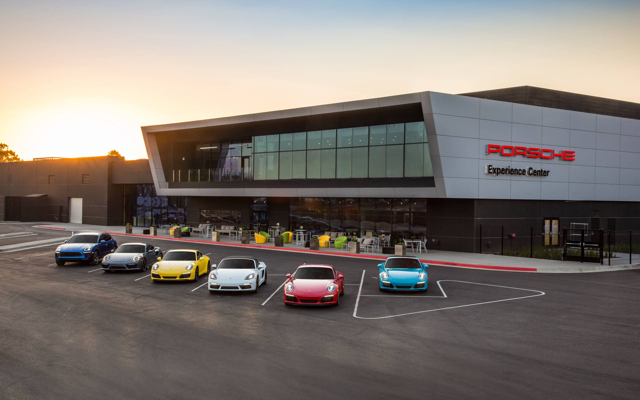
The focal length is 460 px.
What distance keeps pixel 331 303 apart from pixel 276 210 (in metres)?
26.3

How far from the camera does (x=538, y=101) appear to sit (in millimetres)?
38344

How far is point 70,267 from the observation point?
22.2 meters

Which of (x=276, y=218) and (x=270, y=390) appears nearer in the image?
(x=270, y=390)

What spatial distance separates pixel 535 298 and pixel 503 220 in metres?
16.1

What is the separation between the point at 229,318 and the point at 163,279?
21.8 feet

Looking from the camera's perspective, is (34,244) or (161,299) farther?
(34,244)

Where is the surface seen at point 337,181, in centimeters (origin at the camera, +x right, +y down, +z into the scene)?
(131, -139, 3416)

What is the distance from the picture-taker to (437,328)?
12.0 meters

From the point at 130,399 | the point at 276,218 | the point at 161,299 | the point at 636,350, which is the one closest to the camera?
the point at 130,399

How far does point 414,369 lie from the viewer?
28.8 feet

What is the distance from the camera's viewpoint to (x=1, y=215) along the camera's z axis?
57.7 m

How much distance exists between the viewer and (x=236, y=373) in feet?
28.0

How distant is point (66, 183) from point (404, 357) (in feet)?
186

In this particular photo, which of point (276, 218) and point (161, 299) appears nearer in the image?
point (161, 299)

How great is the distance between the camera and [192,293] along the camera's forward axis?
1650cm

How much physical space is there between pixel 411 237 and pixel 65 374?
26.4 metres

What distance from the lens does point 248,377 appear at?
8289 millimetres

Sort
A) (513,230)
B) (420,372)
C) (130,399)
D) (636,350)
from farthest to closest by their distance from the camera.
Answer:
(513,230), (636,350), (420,372), (130,399)

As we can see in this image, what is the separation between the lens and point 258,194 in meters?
38.6

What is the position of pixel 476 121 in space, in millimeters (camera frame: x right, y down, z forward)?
(9867, -4969, 29250)

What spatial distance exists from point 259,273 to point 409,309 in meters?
5.96

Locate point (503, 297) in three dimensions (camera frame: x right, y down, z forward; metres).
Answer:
(6.39, 3.41, 16.17)
